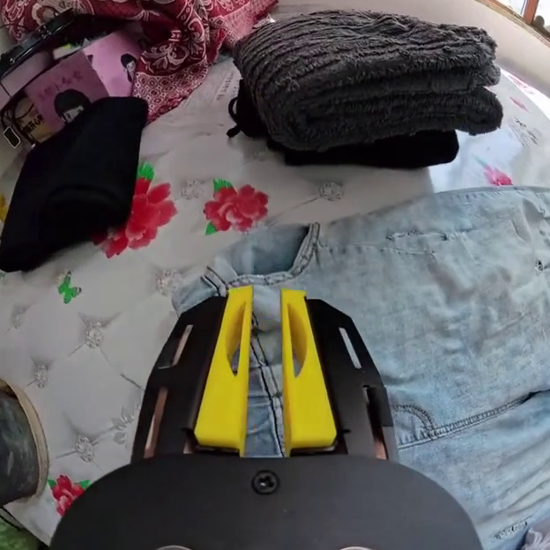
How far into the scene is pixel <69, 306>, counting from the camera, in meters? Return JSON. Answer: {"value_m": 0.272}
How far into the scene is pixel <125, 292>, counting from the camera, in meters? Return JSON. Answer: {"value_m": 0.274}
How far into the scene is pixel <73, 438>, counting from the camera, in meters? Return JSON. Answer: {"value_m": 0.202}
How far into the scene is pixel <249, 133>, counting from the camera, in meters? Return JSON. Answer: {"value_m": 0.366}
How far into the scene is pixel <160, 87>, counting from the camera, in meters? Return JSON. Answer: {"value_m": 0.454}
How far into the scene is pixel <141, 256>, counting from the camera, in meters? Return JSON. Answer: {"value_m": 0.293}
